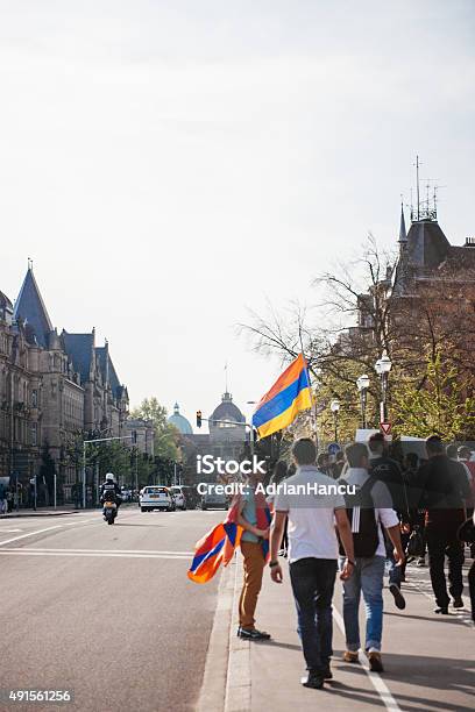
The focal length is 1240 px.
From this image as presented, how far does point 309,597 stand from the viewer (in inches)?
379

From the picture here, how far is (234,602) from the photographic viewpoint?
1600 cm

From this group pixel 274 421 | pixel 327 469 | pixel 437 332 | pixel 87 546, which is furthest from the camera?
pixel 437 332

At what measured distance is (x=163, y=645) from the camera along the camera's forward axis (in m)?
12.3

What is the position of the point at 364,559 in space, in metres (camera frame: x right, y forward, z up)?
(1.11, 10.74, -1.76)

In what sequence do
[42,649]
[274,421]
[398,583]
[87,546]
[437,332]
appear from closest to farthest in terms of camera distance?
[42,649] → [398,583] → [274,421] → [87,546] → [437,332]

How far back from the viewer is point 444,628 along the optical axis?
502 inches

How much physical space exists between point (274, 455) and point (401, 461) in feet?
148

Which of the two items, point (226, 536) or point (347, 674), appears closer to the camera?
point (347, 674)

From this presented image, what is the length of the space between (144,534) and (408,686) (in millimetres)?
24949

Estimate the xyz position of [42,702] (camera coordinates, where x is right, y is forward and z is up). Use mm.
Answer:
(-1437, 9125, -2553)

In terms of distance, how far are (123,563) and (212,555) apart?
9444 millimetres

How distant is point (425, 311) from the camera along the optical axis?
1978 inches

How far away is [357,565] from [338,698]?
207 centimetres

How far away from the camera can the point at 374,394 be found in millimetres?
49906

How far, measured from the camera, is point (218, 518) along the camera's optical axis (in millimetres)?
48031

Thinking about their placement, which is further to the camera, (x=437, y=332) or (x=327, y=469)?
(x=437, y=332)

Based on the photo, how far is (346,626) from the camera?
10695 mm

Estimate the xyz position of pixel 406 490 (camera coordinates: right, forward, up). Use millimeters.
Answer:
(2260, 16516, -1794)

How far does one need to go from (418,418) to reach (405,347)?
14.1m

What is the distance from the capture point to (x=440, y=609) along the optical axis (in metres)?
14.0

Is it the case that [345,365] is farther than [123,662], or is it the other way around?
[345,365]

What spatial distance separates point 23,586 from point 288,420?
15.6 ft
